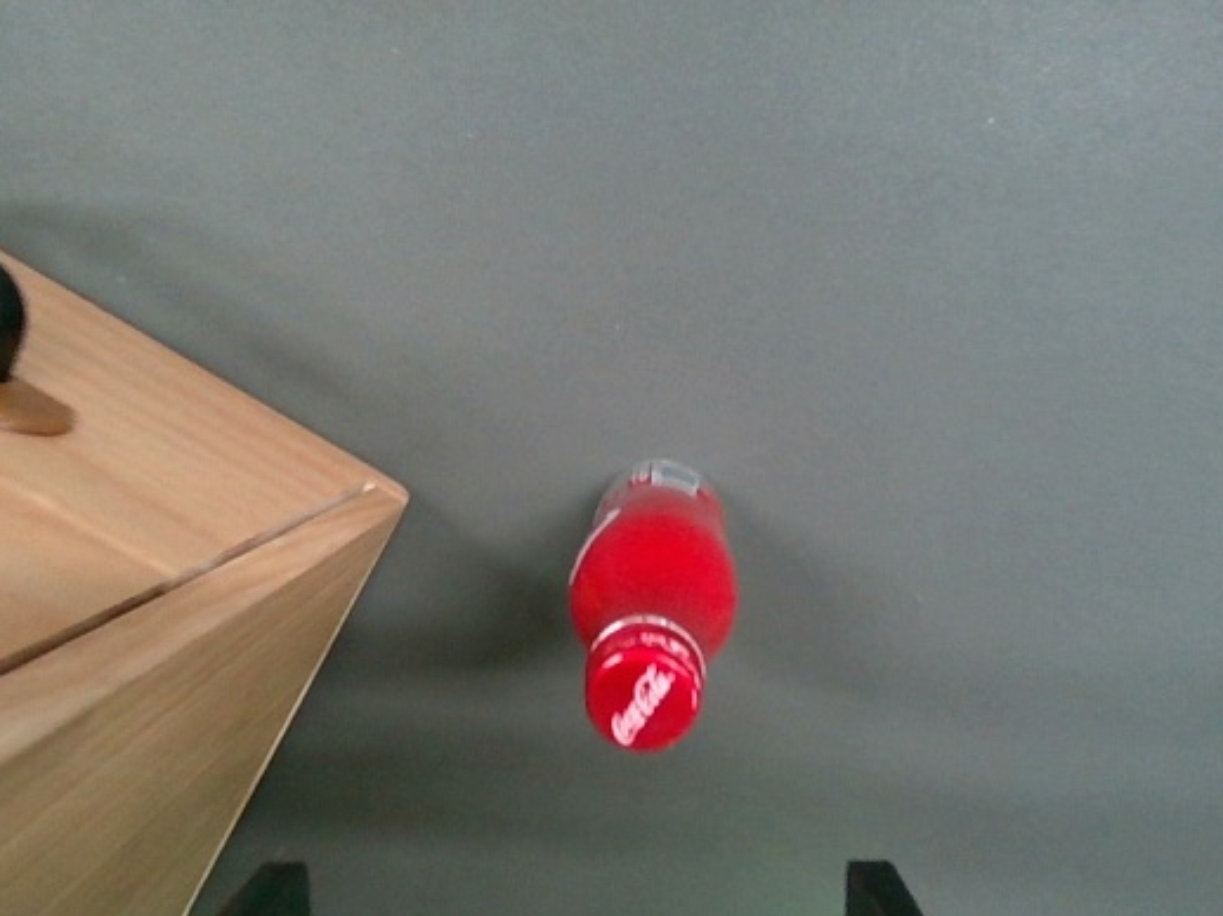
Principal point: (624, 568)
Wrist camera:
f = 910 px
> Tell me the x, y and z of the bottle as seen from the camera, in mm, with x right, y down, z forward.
(7, 6, 244)
